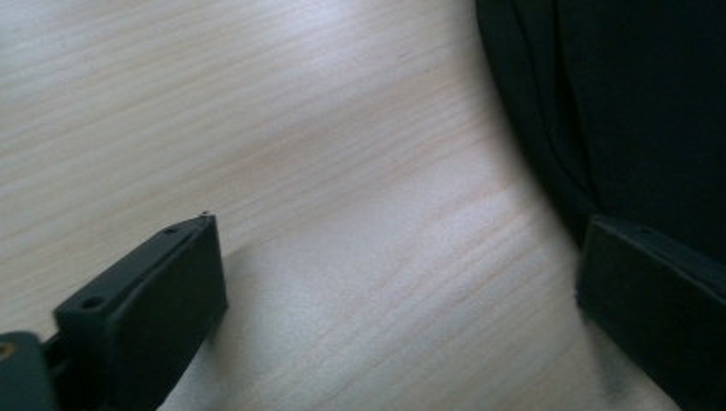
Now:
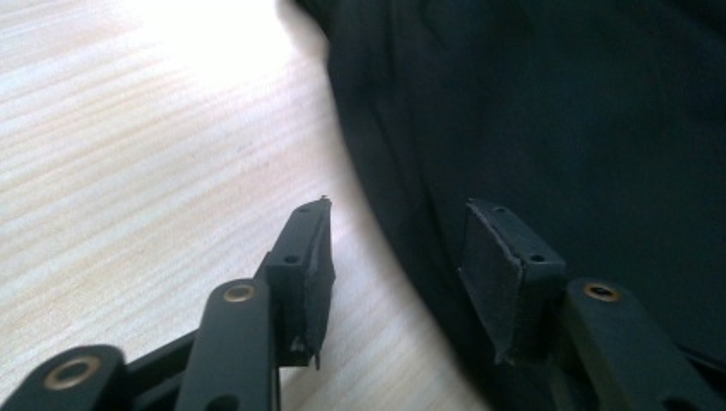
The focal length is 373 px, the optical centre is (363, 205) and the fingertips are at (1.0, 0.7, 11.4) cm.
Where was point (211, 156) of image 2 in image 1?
[373, 61]
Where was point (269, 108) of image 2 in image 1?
[427, 22]
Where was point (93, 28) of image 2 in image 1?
out of view
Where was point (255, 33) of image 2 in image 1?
out of view
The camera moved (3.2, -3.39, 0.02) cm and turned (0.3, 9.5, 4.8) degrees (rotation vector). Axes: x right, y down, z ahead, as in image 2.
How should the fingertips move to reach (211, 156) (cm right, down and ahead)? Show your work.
Match in image 1: (373, 61)
Lens distortion: small
With the camera's turn undone = (373, 61) rotated by (-0.3, -9.5, -4.8) degrees = (299, 64)
Parallax in y = 64 - 156 = -92 px
Pixels from centre = 64 - 205 = -141 px
Depth = (focal length * move down - pixels from centre * move ahead) / parallax = (373 * (-3.39) - (-141) * 0.02) / (-92) = (-1264.47 - (-2.82)) / (-92) = -1261.65 / (-92) = 13.7 cm
Right of the camera = (x - centre x) * depth / focal length = (211 - 363) * 13.7 / 373 = -5.6 cm
Down from the camera = (y - centre y) * depth / focal length = (156 - 205) * 13.7 / 373 = -1.8 cm
From the fingertips = (right, down, depth) - fingertips = (-5.6, -1.8, 13.7) - (1.0, 0.7, 11.4) = (-6.6, -2.5, 2.3) cm
Would the fingertips close on that exact spot? no
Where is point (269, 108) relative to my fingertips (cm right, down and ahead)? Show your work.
Match in image 1: (427, 22)
Lens distortion: small
With the camera's turn undone = (427, 22) rotated by (-0.3, -9.5, -4.8) degrees = (349, 24)
Parallax in y = 24 - 108 = -84 px
Pixels from centre = 24 - 205 = -181 px
Depth = (focal length * move down - pixels from centre * move ahead) / parallax = (373 * (-3.39) - (-181) * 0.02) / (-84) = (-1264.47 - (-3.62)) / (-84) = -1260.85 / (-84) = 15.0 cm
Right of the camera = (x - centre x) * depth / focal length = (269 - 363) * 15.0 / 373 = -3.8 cm
Down from the camera = (y - centre y) * depth / focal length = (108 - 205) * 15.0 / 373 = -3.9 cm
From the fingertips = (right, down, depth) - fingertips = (-3.8, -3.9, 15.0) - (1.0, 0.7, 11.4) = (-4.8, -4.6, 3.6) cm
Would the fingertips close on that exact spot? no
